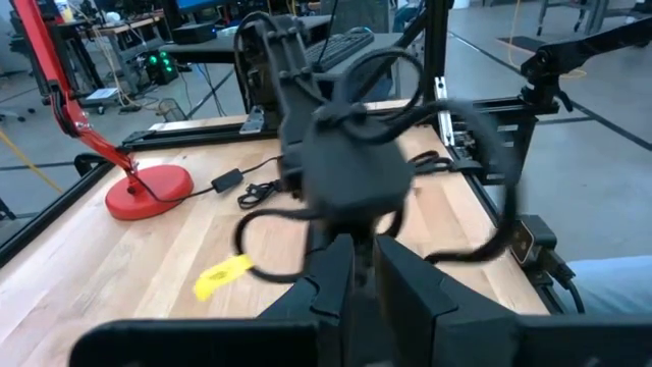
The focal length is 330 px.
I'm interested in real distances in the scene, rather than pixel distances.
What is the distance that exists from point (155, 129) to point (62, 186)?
7.953 ft

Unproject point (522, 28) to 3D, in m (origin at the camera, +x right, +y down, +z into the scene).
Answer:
(2.920, -2.393, 4.928)

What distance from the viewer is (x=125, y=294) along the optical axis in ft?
1.358

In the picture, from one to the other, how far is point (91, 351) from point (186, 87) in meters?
4.963

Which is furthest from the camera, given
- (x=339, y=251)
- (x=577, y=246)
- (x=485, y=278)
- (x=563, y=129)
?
(x=563, y=129)

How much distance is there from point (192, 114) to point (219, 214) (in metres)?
3.376

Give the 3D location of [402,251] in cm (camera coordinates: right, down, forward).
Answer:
(2.0, 1.8, 9.0)

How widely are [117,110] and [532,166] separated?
4.528 metres

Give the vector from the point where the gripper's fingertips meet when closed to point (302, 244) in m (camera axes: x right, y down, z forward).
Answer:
(-0.047, 0.061, 0.351)

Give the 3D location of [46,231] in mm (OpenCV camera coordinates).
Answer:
(-474, 76, 548)

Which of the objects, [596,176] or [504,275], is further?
[596,176]

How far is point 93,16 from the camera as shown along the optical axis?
413.6cm

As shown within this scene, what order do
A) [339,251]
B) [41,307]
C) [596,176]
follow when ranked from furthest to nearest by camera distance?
[596,176] > [41,307] > [339,251]

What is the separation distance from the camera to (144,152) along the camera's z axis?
778mm

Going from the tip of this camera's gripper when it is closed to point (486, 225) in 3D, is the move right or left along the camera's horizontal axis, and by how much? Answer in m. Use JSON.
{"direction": "right", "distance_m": 0.205}

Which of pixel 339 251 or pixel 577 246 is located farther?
pixel 577 246

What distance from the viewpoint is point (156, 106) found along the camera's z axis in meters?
4.058

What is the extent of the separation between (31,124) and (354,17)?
166.17 inches

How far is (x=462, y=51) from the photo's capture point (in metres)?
4.590

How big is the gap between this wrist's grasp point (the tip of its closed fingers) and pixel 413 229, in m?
0.367

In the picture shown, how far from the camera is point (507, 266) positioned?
387 millimetres

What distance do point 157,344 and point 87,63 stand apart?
5725mm

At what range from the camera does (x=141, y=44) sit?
5.047m

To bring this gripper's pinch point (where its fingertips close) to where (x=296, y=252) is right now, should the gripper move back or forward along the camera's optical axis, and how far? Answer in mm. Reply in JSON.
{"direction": "forward", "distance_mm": 337}

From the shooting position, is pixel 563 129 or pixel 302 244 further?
pixel 563 129

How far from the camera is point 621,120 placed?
2536 millimetres

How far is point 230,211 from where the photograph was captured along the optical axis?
541 millimetres
